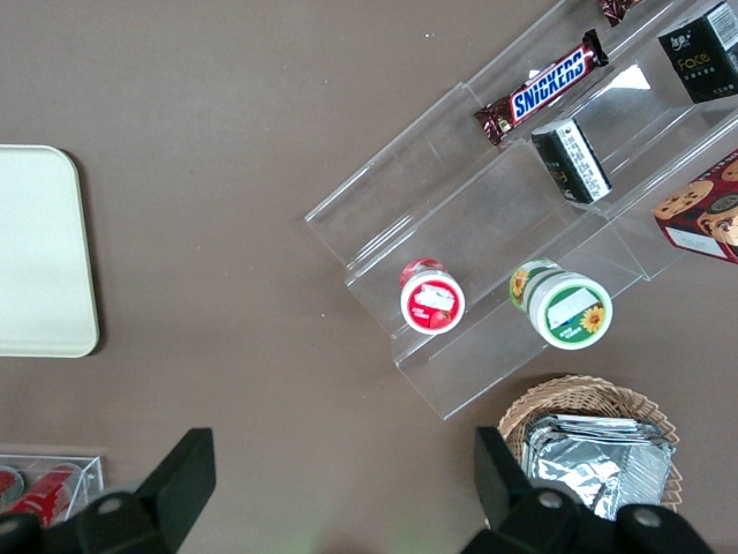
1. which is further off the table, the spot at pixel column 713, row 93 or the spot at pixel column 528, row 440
The spot at pixel column 713, row 93
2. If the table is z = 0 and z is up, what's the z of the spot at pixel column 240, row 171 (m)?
Roughly 0.000 meters
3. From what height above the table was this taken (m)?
Roughly 0.539 meters
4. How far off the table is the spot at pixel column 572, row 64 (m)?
Roughly 0.049 meters
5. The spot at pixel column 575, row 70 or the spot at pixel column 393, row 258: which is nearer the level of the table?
The spot at pixel column 575, row 70
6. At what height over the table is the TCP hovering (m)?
Roughly 0.400 meters
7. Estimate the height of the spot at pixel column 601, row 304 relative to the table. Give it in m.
Roughly 0.231 meters
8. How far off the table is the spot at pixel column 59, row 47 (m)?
Roughly 0.000 meters
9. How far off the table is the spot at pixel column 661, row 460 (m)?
Roughly 0.066 meters
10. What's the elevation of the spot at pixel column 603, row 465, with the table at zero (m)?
Roughly 0.071 meters
